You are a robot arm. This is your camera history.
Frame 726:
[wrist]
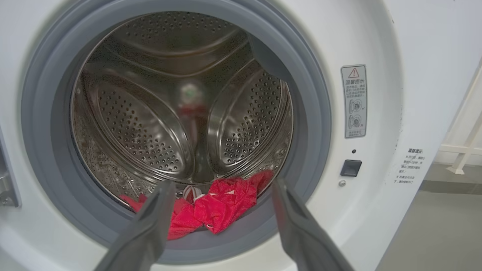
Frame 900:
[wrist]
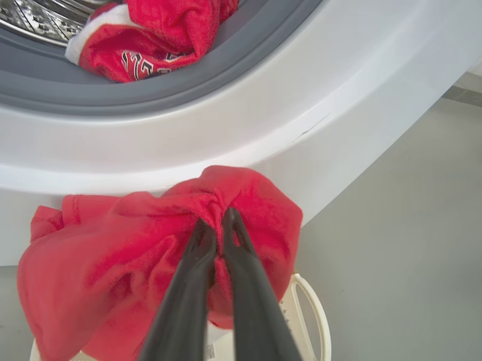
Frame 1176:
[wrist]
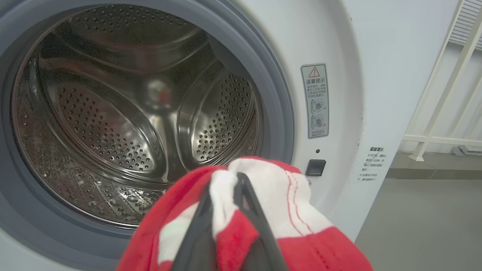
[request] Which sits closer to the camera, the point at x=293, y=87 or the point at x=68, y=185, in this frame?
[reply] The point at x=293, y=87.
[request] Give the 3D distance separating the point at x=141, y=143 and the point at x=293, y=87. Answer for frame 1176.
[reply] Around 476 mm.
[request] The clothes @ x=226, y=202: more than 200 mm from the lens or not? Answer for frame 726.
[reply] Yes.
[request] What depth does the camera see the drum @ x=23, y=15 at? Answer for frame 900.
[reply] Around 180 mm.
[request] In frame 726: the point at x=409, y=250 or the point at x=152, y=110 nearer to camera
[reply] The point at x=152, y=110.
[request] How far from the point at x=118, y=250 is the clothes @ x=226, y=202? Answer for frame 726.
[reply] Around 317 mm.
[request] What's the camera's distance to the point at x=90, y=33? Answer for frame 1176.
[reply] Around 500 mm.
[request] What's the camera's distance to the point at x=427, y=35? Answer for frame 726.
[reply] Around 254 mm.
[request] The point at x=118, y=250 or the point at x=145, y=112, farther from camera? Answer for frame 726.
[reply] The point at x=145, y=112.
